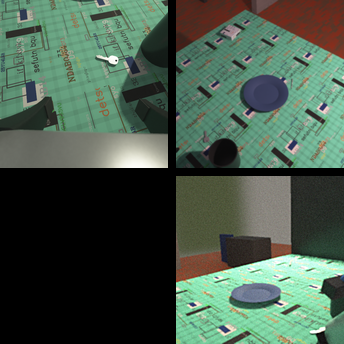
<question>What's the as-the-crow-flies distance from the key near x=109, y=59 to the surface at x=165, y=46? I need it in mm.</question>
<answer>83 mm.</answer>
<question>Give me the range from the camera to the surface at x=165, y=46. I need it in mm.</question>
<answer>123 mm.</answer>
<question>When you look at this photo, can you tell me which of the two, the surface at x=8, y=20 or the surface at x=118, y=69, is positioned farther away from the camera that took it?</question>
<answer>The surface at x=8, y=20.</answer>
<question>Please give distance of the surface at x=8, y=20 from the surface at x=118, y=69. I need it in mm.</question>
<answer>271 mm.</answer>
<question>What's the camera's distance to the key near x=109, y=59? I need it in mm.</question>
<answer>154 mm.</answer>
